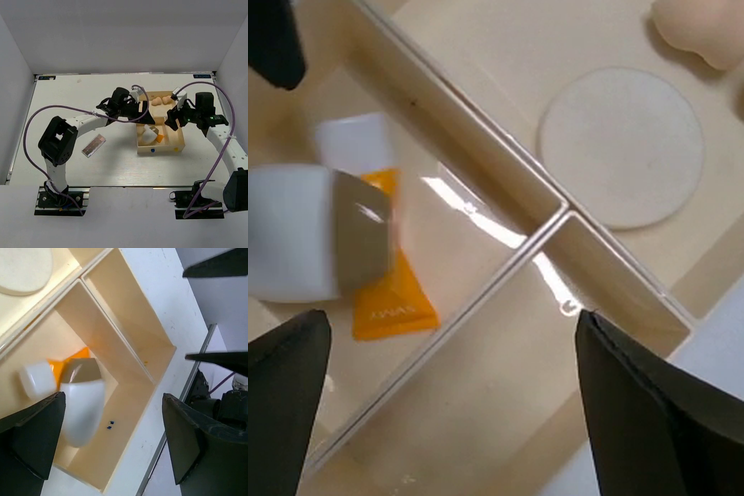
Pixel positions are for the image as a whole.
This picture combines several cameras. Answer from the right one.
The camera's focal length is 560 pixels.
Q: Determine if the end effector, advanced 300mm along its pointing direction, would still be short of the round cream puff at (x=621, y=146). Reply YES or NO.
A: NO
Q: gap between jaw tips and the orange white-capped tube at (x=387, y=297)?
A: 5.1in
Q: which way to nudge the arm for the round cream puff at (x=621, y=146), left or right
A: Right
